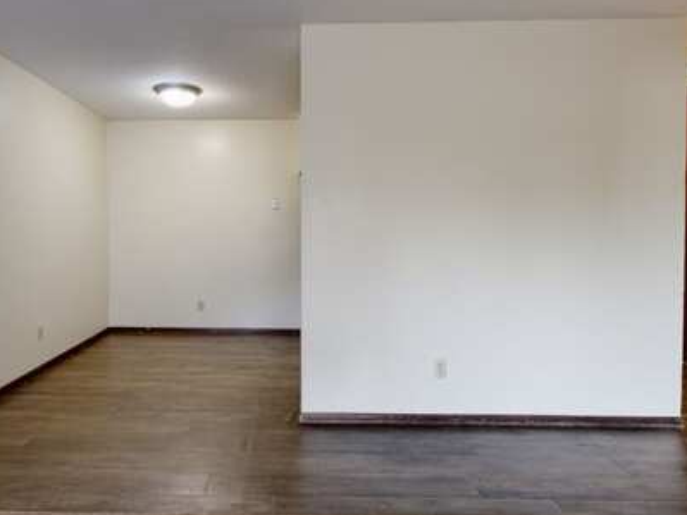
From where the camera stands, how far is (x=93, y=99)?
496 cm

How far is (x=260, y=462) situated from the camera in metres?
2.84

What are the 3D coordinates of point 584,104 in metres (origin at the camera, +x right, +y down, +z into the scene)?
(1.42, -0.92, 3.50)

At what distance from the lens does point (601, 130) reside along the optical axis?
352 cm

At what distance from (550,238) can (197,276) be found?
12.9ft

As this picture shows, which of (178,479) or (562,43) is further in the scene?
(562,43)

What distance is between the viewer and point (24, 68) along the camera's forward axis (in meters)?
3.90

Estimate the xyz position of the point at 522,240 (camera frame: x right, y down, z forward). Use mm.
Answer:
(1068, -110, 3531)

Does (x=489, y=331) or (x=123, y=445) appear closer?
(x=123, y=445)

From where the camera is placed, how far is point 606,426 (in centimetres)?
359

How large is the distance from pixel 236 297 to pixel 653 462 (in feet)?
13.9

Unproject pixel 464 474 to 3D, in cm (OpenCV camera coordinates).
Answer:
(57, 106, 284)

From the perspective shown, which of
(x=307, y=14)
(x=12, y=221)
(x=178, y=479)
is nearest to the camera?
(x=178, y=479)

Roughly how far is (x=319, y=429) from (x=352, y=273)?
0.97 m

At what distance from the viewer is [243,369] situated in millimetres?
4666

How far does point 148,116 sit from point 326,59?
3.18m

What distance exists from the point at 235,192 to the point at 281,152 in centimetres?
69

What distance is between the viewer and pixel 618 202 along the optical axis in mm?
3550

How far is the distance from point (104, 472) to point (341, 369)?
1494mm

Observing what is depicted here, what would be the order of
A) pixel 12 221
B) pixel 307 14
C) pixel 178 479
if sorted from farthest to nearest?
pixel 12 221
pixel 307 14
pixel 178 479

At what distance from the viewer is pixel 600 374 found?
361 cm

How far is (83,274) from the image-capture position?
5.28 meters

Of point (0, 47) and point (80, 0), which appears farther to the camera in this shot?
point (0, 47)
